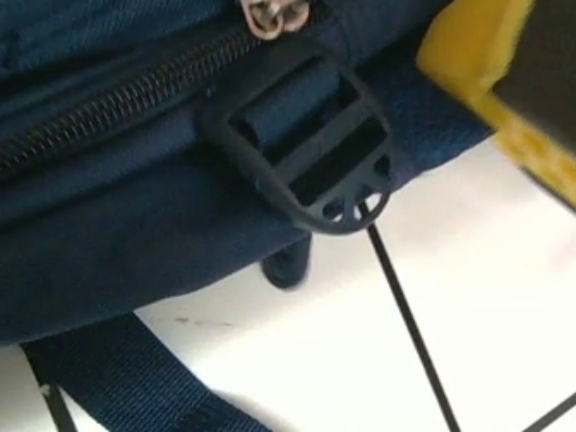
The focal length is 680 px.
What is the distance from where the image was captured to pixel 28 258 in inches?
5.15

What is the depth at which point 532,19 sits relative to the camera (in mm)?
127

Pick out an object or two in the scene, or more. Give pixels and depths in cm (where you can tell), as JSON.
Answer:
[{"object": "black buckle", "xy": [316, 155], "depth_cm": 14.0}, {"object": "bag", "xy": [7, 26]}, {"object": "blue strap", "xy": [162, 412], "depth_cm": 17.3}]

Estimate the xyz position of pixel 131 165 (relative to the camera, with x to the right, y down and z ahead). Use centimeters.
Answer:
(-3.0, -1.0, 13.7)

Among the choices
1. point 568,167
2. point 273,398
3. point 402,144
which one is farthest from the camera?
point 273,398

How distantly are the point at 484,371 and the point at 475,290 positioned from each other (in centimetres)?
2.7

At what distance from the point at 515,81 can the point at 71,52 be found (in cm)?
8.2

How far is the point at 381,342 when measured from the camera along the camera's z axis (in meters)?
0.203

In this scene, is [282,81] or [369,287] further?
[369,287]

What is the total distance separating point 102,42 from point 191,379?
0.288 feet

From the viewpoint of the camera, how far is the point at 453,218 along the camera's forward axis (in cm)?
22.3

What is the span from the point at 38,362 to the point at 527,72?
0.416 feet

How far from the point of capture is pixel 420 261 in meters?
0.214

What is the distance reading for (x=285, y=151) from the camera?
139 millimetres

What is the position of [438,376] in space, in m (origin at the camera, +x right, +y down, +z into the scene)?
(0.047, 0.050, 0.208)

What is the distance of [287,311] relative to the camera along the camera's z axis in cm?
19.3

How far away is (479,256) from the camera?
224 mm

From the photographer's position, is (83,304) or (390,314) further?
(390,314)
